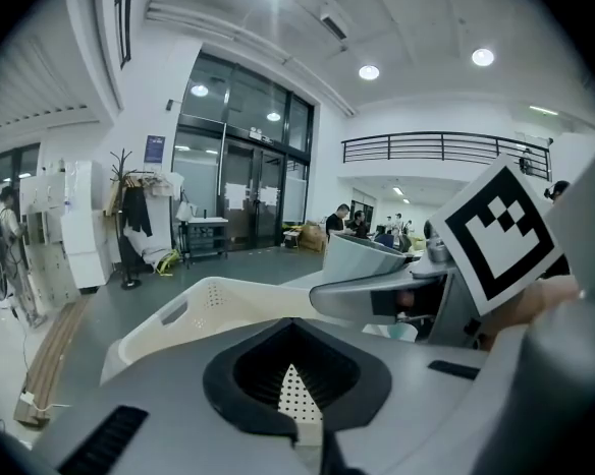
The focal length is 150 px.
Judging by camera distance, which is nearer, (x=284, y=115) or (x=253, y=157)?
(x=253, y=157)

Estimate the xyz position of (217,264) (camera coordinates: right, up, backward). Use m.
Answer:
(-1.386, -0.474, -2.458)

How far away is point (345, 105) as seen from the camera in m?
3.917

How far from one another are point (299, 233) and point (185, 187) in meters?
2.670

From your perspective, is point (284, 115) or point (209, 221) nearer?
point (209, 221)

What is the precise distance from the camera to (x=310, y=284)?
64.4 cm

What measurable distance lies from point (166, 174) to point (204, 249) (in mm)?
1545

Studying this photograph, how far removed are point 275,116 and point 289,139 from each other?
72.0cm

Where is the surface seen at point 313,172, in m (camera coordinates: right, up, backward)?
(0.457, 1.855, -4.213)

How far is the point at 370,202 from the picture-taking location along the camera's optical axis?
19.932 feet

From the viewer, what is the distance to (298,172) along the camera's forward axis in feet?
13.858

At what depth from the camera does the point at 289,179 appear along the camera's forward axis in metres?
4.008

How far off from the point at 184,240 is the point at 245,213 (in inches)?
54.27

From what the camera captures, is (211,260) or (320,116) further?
(320,116)

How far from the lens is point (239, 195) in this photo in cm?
313.7

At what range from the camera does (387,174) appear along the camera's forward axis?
12.478 ft

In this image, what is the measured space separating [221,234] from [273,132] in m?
2.807

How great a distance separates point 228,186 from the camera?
293.3cm

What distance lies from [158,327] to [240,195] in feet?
10.906

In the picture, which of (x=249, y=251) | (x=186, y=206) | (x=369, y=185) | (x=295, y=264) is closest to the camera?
(x=186, y=206)

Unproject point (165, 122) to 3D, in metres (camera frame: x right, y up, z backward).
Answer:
(-2.085, 1.896, -1.666)

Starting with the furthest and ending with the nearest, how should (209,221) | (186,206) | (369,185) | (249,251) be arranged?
(369,185) > (249,251) > (209,221) > (186,206)

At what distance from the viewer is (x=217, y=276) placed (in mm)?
2101
